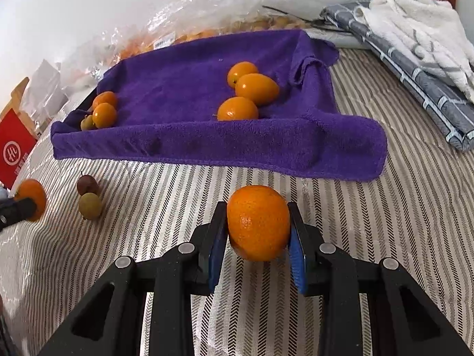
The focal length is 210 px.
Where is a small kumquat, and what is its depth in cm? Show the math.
Position in the image: (258, 223)
Opposite edges: (228, 226), (290, 219)
Size in the image = sqrt((290 - 228)^2 + (226 - 219)^2) = 62 px
Real size ≈ 3.0 cm
Depth = focal length * real size / size in the image = 210 * 3.0 / 62 = 10.2 cm
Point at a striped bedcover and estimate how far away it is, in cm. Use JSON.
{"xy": [408, 230], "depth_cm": 10.7}
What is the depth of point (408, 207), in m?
0.116
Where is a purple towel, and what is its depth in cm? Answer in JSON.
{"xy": [198, 85], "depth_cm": 24.9}
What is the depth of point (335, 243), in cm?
11.3
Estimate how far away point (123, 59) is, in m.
0.313
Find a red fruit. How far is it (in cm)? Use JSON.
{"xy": [87, 184], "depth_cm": 15.3}
